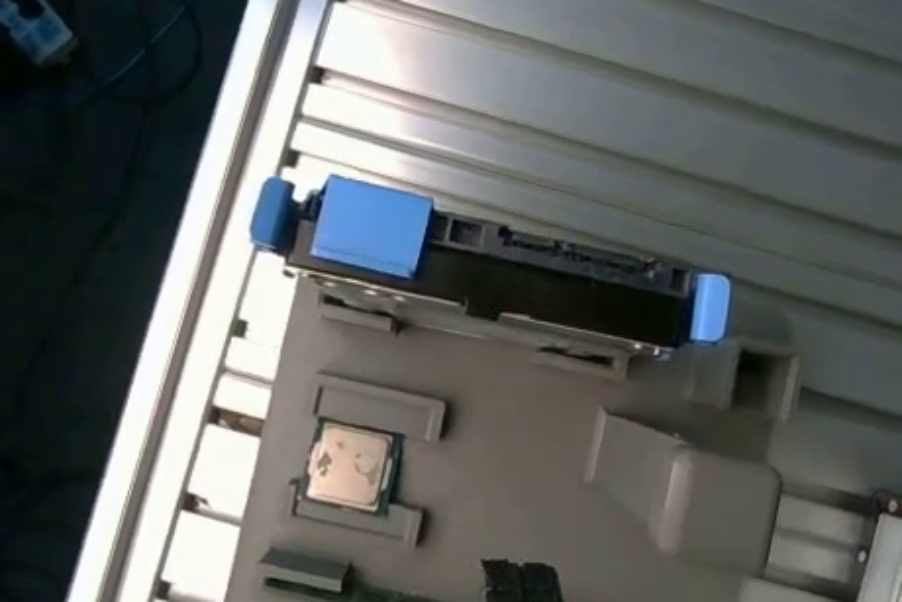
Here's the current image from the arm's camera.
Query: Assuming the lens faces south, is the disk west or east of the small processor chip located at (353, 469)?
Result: West
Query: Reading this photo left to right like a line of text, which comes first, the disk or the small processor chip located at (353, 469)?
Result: The small processor chip
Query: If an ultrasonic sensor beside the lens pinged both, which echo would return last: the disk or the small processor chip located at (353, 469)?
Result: The small processor chip
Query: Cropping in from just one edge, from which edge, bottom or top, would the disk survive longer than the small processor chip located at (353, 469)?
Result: Bottom
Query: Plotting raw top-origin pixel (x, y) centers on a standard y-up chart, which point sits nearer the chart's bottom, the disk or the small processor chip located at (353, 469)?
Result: The disk
